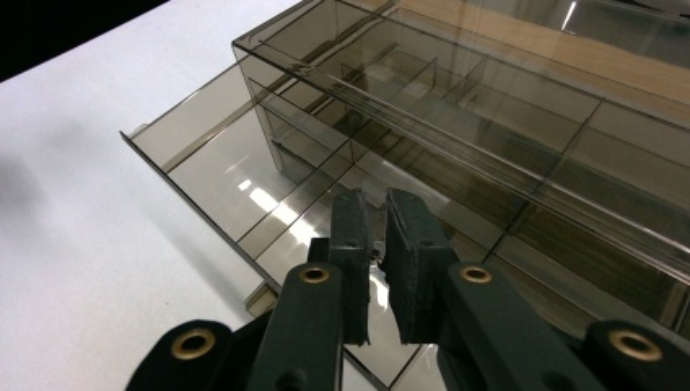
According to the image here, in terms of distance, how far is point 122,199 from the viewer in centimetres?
26.2

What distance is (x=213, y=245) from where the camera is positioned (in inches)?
9.13

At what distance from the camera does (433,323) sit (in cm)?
7.9

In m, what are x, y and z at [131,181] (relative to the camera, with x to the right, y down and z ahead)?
(-0.165, -0.010, 0.272)

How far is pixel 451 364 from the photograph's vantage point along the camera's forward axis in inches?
2.80

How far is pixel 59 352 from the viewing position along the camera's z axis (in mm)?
199

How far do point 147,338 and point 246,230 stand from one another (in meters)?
0.083

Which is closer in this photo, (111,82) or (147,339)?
(147,339)

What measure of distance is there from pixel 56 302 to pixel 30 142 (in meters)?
0.176

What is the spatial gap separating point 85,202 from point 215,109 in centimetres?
16.1

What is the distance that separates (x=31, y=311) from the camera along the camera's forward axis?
0.216 meters

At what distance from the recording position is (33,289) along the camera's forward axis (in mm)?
225

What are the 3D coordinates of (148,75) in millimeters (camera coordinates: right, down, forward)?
(-197, -120, 353)

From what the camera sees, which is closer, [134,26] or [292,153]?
[292,153]

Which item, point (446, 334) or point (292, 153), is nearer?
point (446, 334)

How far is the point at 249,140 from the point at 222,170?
34mm

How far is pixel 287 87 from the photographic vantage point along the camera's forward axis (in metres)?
0.177

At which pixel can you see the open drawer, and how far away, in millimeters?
(236, 173), 267 millimeters
